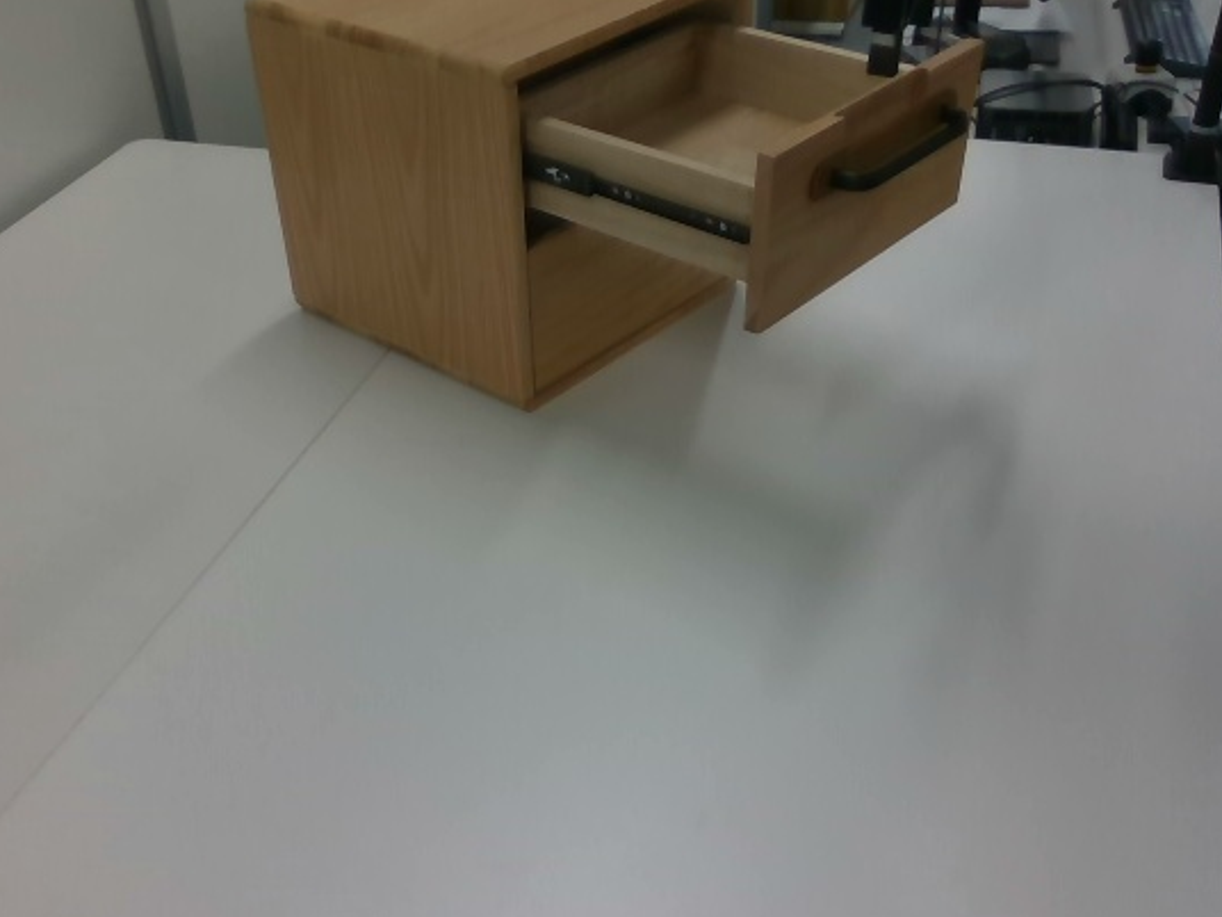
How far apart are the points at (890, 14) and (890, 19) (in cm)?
0.3
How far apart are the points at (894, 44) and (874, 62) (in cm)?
1.8
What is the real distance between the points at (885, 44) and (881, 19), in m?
0.030
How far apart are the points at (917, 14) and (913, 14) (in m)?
0.004
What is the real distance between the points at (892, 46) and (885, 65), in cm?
1.3
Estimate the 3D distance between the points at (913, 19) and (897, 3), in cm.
13.3
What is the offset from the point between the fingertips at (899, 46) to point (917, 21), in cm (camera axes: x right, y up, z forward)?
2.2, 2.8, 2.6
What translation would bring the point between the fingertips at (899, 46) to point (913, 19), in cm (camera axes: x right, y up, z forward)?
1.8, 3.0, 2.7
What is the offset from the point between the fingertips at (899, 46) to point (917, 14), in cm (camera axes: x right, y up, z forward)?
2.1, 3.2, 2.3
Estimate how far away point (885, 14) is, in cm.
97.0
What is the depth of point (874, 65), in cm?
101.0
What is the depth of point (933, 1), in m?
1.061
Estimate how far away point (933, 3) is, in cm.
106.2
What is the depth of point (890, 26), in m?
0.968
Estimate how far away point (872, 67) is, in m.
1.013
